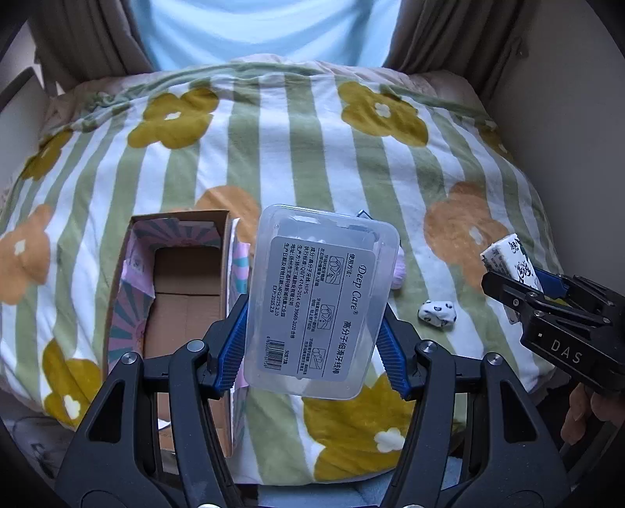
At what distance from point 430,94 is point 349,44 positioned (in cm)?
44.1

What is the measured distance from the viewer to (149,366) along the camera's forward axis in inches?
2.45

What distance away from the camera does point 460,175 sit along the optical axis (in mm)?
499

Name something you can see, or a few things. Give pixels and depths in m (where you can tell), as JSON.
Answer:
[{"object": "clear plastic floss-pick box", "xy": [320, 301]}, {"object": "open cardboard box", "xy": [184, 297], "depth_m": 0.342}]

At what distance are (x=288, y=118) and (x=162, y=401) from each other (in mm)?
610

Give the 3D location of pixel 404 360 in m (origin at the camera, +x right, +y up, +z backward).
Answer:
(0.031, -0.041, -0.071)

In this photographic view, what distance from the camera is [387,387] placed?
29.4 cm

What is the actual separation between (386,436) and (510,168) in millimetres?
733

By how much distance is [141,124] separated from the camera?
0.475 meters

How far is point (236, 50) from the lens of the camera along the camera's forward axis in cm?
75.6

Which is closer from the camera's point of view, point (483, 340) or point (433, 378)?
point (433, 378)

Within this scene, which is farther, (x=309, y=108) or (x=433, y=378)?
(x=309, y=108)

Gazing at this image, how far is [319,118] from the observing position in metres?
0.531

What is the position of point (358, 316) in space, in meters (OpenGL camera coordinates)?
(0.018, -0.030, -0.090)

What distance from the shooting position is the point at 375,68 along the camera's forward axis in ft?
2.278

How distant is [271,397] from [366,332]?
282 millimetres

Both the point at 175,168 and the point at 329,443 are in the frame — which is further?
the point at 175,168

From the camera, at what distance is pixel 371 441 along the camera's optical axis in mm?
249
